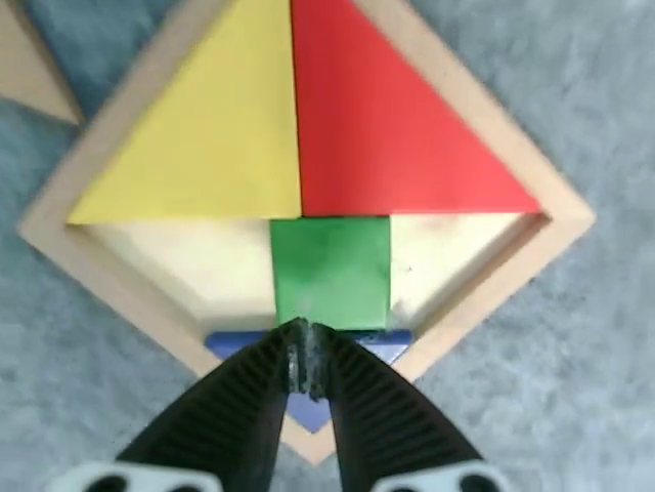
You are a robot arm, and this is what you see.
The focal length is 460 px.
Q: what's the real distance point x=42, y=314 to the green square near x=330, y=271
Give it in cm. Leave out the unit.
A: 9.8
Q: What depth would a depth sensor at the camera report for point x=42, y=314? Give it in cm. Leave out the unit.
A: 15.3
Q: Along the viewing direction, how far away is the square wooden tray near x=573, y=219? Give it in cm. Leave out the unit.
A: 13.2
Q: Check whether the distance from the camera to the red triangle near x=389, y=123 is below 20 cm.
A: yep
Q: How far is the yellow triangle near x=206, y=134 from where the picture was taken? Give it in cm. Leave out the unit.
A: 12.7
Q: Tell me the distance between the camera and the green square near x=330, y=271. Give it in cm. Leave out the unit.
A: 14.0
